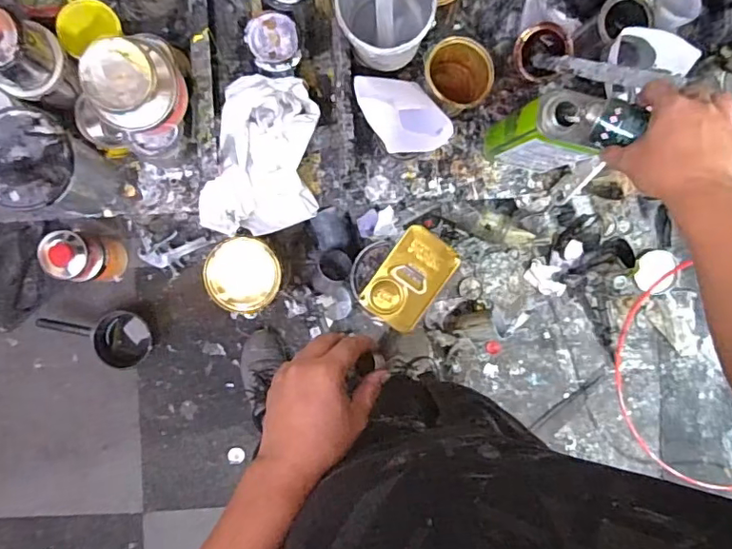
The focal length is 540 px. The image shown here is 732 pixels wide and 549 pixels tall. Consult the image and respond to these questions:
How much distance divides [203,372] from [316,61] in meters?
0.84

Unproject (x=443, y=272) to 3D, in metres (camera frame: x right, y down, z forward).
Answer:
(0.131, -0.003, 0.918)

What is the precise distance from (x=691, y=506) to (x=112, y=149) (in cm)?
76.8

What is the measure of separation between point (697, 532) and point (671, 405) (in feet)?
4.18

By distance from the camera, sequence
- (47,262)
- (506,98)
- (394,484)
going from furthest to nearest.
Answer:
1. (47,262)
2. (506,98)
3. (394,484)

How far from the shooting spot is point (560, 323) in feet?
4.53

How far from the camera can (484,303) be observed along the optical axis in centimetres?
137.1

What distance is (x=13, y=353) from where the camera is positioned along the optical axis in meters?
1.30

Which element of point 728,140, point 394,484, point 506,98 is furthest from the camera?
point 506,98

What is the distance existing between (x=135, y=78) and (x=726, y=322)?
61.1 cm

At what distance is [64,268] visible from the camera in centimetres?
113.3

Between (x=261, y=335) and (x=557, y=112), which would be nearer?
(x=557, y=112)

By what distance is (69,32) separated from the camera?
0.71 m

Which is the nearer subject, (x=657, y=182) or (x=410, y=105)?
(x=657, y=182)

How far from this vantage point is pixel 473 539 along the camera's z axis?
1.034 feet

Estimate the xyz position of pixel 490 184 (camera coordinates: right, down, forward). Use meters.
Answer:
(0.188, -0.136, 0.819)

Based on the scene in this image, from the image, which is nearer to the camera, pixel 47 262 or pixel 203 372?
pixel 47 262

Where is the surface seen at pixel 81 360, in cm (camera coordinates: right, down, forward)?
(-69.0, 20.8, 129.6)

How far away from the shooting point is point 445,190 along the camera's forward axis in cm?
81.4

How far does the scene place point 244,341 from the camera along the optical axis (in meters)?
1.33

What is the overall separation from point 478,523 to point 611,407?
121.0cm

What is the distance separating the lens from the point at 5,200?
62.2cm

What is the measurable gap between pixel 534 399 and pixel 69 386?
1166mm
